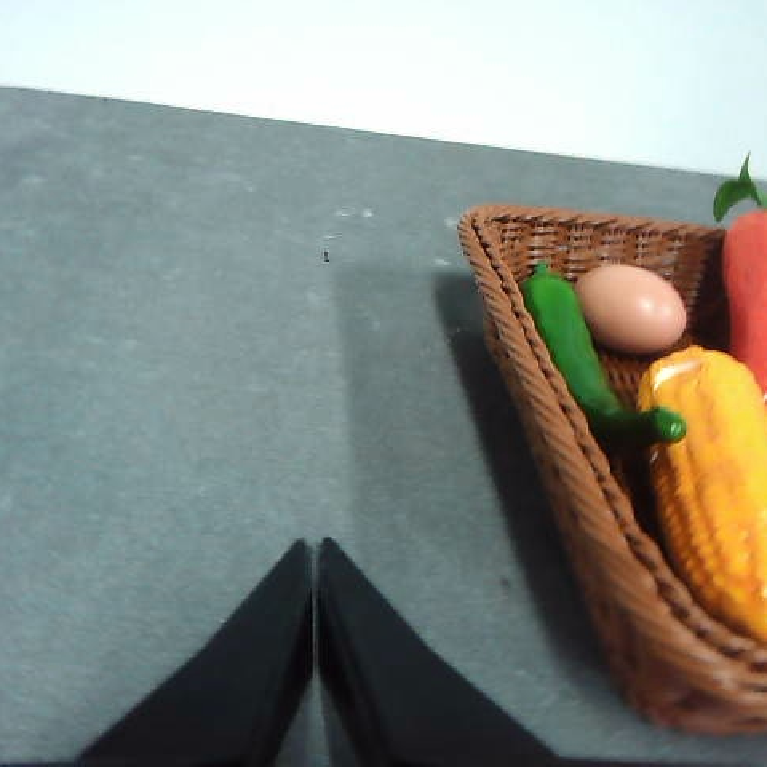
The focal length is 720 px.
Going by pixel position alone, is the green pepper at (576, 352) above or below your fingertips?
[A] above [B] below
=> A
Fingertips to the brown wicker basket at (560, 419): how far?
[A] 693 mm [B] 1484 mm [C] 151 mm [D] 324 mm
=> C
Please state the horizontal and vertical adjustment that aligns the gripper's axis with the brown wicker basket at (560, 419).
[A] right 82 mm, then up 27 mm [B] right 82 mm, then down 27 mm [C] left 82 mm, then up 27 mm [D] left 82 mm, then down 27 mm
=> B
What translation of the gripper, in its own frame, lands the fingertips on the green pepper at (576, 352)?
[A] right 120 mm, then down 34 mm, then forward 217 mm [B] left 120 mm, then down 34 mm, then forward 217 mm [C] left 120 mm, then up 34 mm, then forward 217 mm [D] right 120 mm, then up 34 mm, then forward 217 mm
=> A
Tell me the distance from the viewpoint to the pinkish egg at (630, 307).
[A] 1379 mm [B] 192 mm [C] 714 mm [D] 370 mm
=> D
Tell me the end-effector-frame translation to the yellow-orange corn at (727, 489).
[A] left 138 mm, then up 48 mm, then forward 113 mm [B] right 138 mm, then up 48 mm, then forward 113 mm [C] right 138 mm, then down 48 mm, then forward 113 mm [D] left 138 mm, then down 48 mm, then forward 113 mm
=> C
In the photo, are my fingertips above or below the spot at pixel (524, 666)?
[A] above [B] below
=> A
